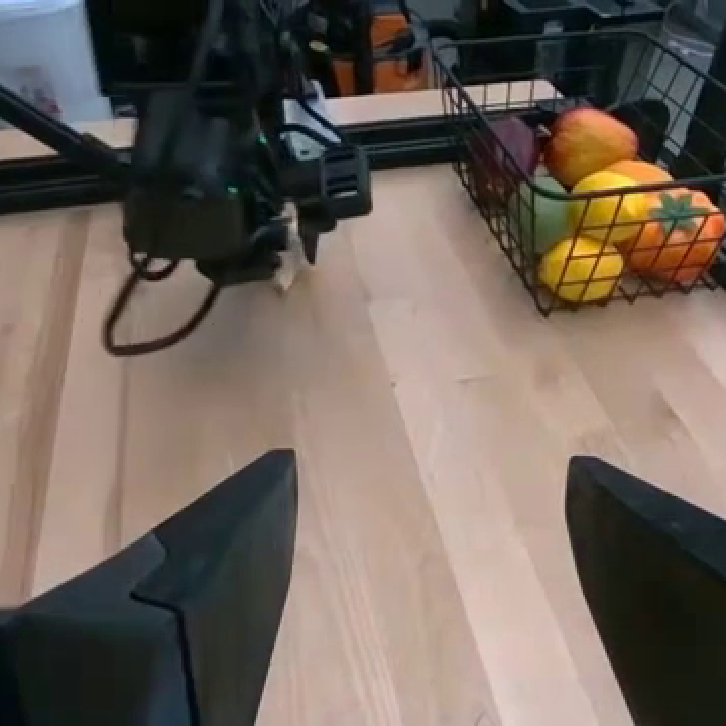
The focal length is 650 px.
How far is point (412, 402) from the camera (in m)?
0.464
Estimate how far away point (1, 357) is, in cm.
49.5
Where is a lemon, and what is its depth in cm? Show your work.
Position in the image: (581, 269)
Edge pixels: (547, 253), (614, 286)
Size in the image = √((614 - 547)² + (286 - 253)²) = 75 px
Physical size ≈ 6.0 cm
Distance from the camera = focal length · physical size / size in the image = 650 · 6.0 / 75 = 52.0 cm
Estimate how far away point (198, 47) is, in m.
0.324
